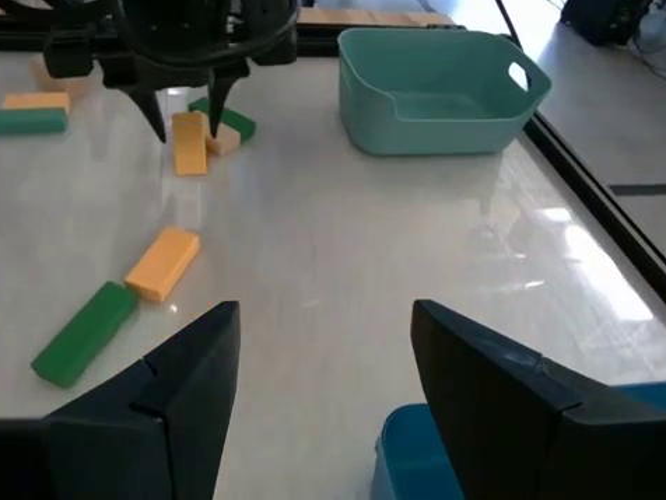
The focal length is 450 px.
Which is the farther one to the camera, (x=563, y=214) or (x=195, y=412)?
(x=563, y=214)

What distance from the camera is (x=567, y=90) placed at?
2566 millimetres

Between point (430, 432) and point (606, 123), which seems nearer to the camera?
point (430, 432)

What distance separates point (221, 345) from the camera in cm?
8.1

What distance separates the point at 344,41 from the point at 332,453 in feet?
1.324

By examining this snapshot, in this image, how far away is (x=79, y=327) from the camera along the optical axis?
281mm

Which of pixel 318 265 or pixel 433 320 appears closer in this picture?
pixel 433 320

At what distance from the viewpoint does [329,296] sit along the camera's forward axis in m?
0.345

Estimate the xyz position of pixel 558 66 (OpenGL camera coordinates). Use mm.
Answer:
(1321, 1078, -2770)

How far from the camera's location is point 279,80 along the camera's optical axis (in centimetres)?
55.7

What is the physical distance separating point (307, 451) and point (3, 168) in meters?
0.365

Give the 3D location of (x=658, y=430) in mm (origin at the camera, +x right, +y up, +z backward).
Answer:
(33, -19, -50)

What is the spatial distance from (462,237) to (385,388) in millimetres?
168

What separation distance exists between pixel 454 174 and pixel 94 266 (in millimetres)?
345

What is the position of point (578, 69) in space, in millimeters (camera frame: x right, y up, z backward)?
(1432, 1058, -2771)

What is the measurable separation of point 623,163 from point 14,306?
2422 mm

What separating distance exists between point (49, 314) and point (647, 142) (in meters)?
2.675

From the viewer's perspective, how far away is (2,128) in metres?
0.413

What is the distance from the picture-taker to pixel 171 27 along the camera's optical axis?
266mm

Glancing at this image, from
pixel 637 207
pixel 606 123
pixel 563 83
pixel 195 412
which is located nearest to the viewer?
pixel 195 412

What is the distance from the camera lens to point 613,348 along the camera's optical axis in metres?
0.351

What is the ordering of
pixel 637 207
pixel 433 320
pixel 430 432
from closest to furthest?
pixel 433 320, pixel 430 432, pixel 637 207

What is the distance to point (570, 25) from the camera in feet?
10.494
